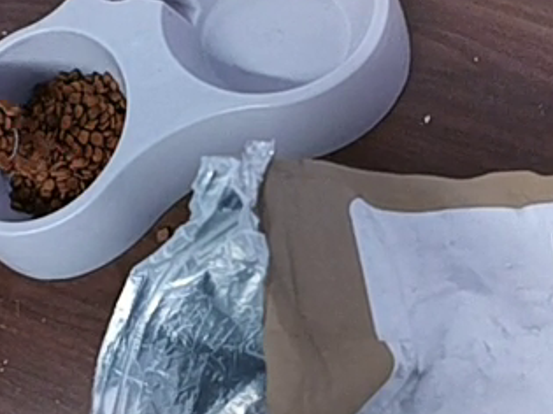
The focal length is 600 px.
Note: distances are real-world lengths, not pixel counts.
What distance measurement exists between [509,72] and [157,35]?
21.4cm

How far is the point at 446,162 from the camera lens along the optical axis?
1.090 feet

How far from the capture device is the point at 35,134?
1.154 feet

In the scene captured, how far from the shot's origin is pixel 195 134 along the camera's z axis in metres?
0.31

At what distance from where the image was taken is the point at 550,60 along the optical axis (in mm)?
344

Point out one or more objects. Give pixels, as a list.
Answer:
- bag [527, 371]

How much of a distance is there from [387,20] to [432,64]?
59 mm

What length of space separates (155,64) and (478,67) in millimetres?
194

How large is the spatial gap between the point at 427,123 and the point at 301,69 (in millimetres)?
82

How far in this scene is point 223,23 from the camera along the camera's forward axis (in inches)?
14.41

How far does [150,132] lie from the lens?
0.31 meters

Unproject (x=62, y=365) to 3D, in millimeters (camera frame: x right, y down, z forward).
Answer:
(-126, 94, 329)

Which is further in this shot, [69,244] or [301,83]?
[301,83]

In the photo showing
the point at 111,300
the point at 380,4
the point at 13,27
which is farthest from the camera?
the point at 13,27

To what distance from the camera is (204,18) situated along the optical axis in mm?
365

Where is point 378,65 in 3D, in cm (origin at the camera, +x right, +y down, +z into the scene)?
(5.5, -7.6, 31.5)

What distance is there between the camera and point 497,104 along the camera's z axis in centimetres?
34.0

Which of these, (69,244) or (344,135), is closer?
(69,244)
